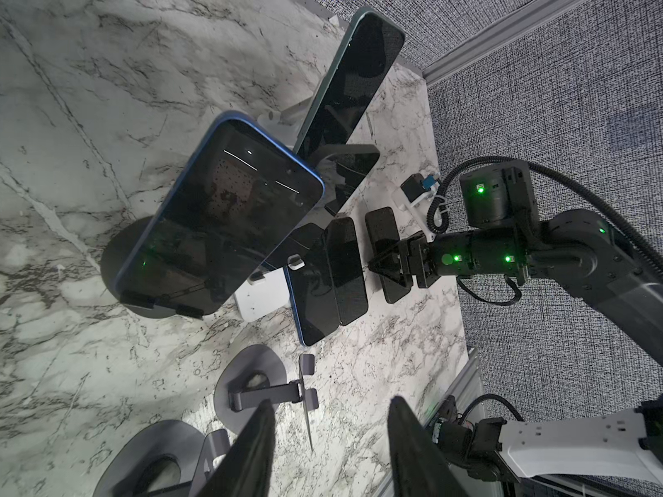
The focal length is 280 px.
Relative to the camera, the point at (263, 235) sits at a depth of 18.4 centimetres.
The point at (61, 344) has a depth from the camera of 20.2 centimetres.
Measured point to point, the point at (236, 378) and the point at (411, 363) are 36.8 centimetres apart.
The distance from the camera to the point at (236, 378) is 29.1 centimetres.
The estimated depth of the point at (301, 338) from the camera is 35.1 centimetres.
